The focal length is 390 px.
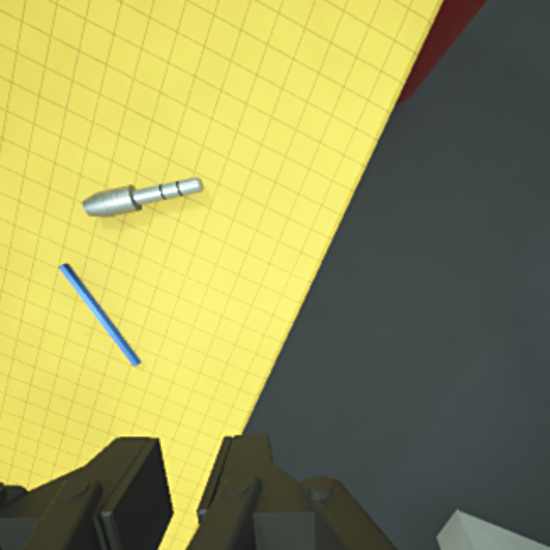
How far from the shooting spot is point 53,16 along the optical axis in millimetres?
185

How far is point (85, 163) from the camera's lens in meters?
0.193

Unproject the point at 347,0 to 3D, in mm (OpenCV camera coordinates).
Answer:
(31, -102, 169)

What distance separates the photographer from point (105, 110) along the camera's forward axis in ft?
0.617

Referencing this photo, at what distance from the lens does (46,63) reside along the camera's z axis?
0.188 meters

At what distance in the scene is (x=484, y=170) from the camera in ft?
2.862

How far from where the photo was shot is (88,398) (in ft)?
0.696

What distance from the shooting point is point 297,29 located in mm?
173

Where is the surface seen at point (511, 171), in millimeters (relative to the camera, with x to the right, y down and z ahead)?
(539, -220, 865)

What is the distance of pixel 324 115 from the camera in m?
0.176
